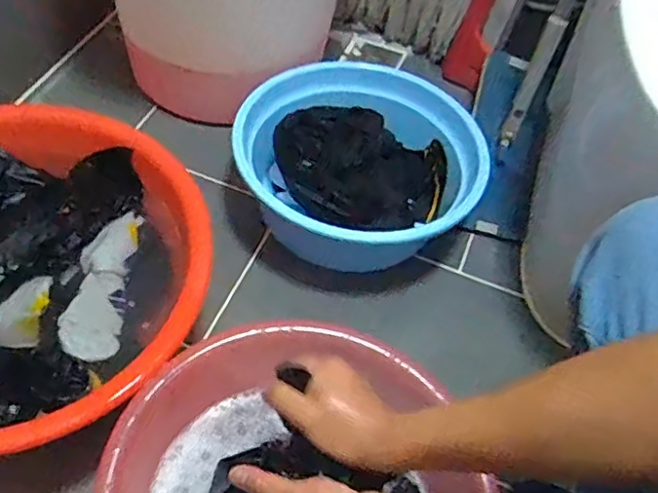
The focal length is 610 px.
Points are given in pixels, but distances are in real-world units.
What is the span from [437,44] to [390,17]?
0.116 metres

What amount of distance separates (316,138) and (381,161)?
0.110 meters

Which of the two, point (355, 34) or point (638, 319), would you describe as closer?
point (638, 319)

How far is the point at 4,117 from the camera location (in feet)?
2.765

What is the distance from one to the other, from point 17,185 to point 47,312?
0.704ft

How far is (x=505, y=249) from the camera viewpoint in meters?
1.047

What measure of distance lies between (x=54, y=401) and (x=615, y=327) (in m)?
0.558

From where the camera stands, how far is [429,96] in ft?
3.500

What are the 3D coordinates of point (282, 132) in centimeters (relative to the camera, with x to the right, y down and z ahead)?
(-7.5, -17.0, 95.3)

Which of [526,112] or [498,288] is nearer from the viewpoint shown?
[498,288]

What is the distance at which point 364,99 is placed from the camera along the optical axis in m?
1.079

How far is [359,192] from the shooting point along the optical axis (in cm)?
97.7

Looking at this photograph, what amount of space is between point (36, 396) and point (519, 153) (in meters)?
0.874

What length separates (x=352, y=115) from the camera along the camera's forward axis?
39.51 inches

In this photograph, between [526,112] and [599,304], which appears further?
[526,112]

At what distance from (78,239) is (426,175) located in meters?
0.548

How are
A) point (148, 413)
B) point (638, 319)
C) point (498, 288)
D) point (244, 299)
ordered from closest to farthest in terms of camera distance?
point (638, 319)
point (148, 413)
point (244, 299)
point (498, 288)

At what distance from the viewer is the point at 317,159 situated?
96.7cm

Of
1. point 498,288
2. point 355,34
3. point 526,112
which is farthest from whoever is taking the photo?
point 355,34

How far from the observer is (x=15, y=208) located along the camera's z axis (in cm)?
80.7

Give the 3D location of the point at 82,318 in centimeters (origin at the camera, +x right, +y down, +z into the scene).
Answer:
(-30.6, 8.8, 72.5)

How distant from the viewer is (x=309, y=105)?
1.062m

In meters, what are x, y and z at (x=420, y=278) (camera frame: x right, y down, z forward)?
(0.140, 0.052, 0.975)
